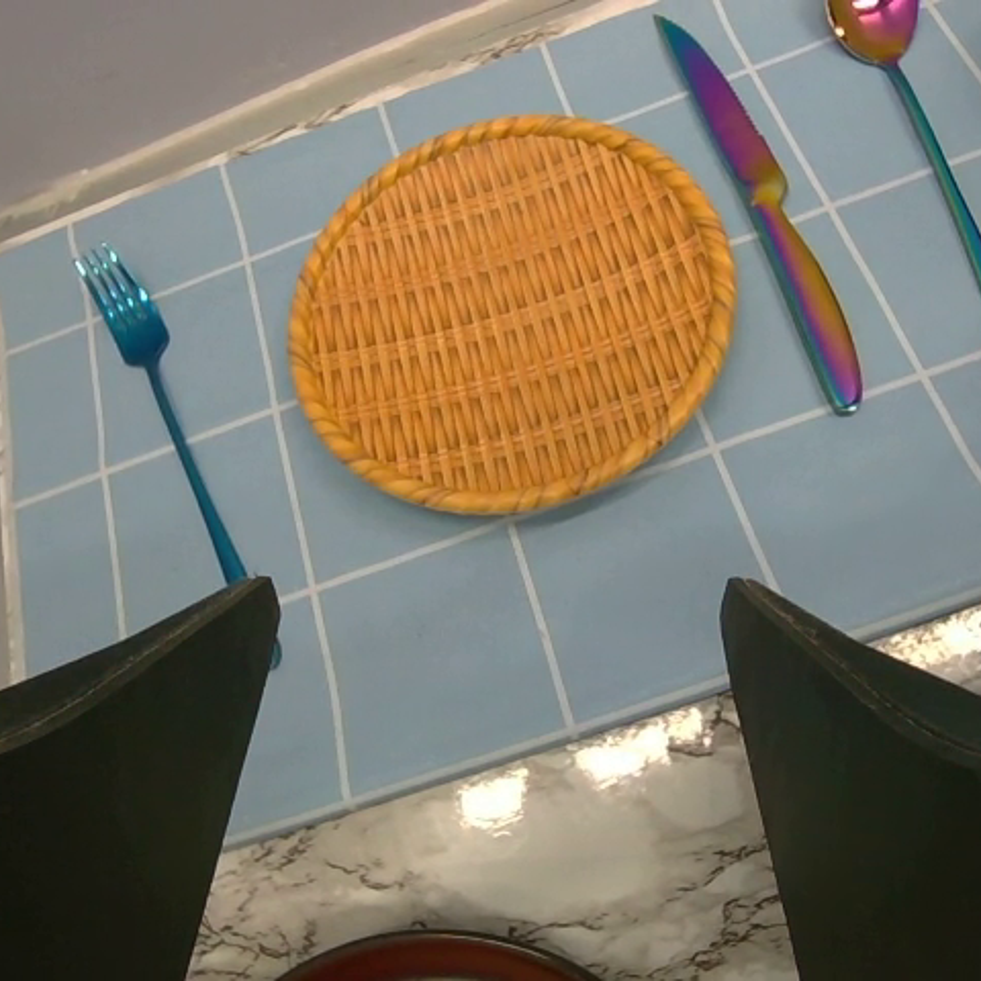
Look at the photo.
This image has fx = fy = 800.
Q1. With only leftward moves allowed in the camera's view, which of the spoon at pixel 863,39 or the blue fork at pixel 131,317 should be moved to close the gap between them?
A1. the spoon

Q2. Packing a shelf left to right in the order shown in the photo, does the spoon at pixel 863,39 go in after or before the blue fork at pixel 131,317?
A2. after

Q3. Which side of the photo, top or bottom, should a crop start from so that the spoon at pixel 863,39 disappears before the blue fork at pixel 131,317?
A3. top

